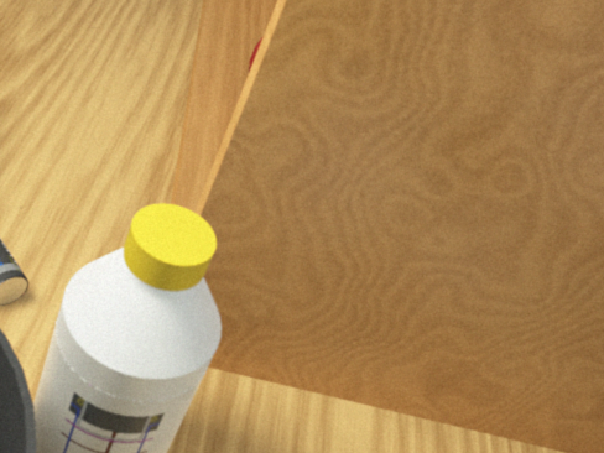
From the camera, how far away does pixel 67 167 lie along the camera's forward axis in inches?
19.51

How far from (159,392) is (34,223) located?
0.196m

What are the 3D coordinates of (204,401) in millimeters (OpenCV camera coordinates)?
(-48, 87, 407)

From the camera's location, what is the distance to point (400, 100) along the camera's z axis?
32.2 cm

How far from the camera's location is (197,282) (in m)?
0.284

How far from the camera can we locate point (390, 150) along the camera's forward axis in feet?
1.105

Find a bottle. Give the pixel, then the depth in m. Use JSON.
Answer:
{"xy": [125, 363], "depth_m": 0.282}

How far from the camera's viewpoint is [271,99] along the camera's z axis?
320mm

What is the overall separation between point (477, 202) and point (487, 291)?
5.5cm

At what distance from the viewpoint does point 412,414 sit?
1.483 feet

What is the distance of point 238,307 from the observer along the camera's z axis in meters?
0.395

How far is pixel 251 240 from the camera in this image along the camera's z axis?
0.367 m

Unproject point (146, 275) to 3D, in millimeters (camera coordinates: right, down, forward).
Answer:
(-52, 16, 274)
